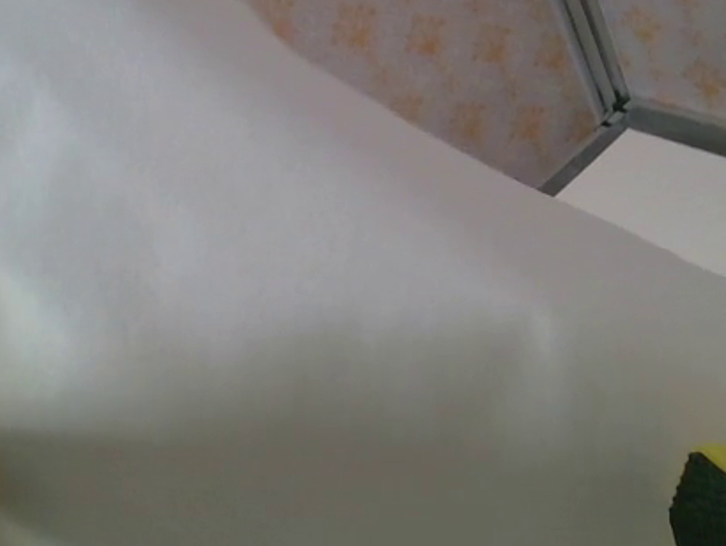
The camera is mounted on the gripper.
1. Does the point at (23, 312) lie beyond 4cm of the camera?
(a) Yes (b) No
a
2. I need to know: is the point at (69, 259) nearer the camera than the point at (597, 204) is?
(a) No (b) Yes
b
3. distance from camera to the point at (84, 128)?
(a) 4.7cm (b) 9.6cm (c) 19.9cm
b
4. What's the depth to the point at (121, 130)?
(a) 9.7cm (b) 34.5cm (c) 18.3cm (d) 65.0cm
a
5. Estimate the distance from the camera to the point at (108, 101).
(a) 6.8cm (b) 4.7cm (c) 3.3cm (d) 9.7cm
d
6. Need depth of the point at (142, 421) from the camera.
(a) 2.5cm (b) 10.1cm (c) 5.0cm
b
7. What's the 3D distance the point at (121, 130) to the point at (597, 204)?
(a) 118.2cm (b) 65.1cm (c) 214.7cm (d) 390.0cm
b
